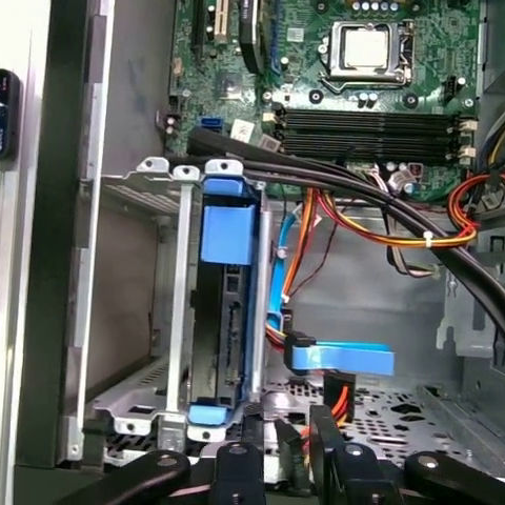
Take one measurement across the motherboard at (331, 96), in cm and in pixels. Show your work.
True size ≈ 24.4 cm
Edge pixels: (169, 92), (476, 101)
Size in the image = √((476 - 169)² + (101 - 92)²) = 307 px
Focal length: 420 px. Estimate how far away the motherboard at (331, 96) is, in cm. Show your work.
Distance from the camera = focal length · true size / size in the image = 420 · 24.4 / 307 = 33.4 cm
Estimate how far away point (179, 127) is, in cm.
33.9
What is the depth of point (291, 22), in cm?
33.5
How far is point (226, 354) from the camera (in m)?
0.195
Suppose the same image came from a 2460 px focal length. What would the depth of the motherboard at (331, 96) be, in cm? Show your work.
Distance from the camera = focal length · true size / size in the image = 2460 · 24.4 / 307 = 195.5 cm
